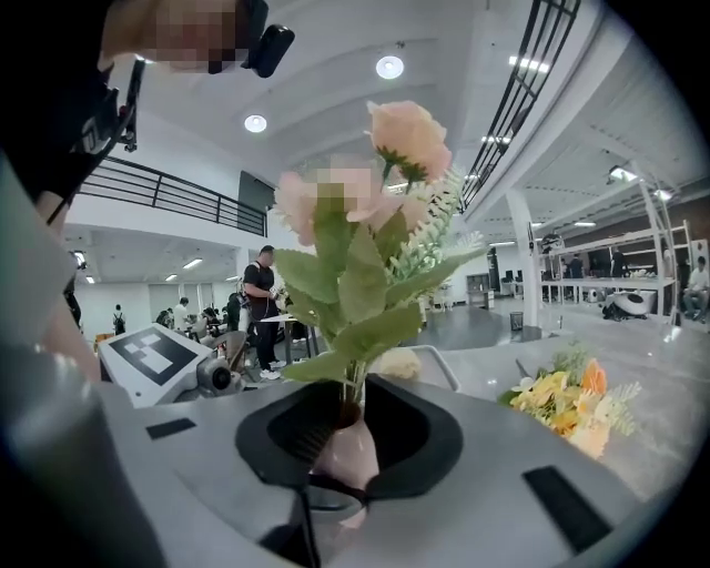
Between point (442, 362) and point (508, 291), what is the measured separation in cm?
810.7

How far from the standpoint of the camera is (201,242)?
9.557 feet

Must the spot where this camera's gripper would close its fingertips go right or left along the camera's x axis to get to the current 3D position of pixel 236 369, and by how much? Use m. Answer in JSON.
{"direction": "left", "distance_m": 0.934}

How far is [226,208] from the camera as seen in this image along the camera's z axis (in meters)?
3.477

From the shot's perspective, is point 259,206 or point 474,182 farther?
point 259,206

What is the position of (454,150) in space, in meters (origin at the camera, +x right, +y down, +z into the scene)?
(3.285, -4.655, 4.126)

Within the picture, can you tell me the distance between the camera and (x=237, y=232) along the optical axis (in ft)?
11.851

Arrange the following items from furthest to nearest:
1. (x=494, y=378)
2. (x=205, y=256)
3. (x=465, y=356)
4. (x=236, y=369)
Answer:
(x=205, y=256) → (x=236, y=369) → (x=465, y=356) → (x=494, y=378)

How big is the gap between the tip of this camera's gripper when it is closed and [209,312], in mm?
5223

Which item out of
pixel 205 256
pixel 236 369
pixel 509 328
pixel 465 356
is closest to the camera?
pixel 465 356

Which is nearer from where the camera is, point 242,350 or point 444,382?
point 444,382

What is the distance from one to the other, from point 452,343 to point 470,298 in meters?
4.005

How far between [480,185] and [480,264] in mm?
2760

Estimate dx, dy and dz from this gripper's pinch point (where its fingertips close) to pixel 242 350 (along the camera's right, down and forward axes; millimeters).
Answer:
(-908, 430, 1065)

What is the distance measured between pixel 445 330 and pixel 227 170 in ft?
21.885

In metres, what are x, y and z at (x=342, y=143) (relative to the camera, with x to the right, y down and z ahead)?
(-0.448, -5.072, 4.701)

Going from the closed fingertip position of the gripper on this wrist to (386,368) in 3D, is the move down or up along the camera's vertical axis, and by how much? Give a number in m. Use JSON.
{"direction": "down", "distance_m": 0.098}

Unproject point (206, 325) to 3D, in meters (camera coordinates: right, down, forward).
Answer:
(-2.260, 0.536, 2.042)

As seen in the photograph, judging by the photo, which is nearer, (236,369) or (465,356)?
(465,356)

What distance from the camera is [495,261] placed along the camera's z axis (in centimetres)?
566.8

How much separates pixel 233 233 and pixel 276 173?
125.07 inches

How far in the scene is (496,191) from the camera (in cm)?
239.3

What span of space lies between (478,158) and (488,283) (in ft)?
13.233

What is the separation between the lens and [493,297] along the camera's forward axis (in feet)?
15.483

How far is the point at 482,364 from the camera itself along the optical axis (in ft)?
1.031

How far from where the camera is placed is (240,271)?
370.4 cm

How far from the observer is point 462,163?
5.100 m
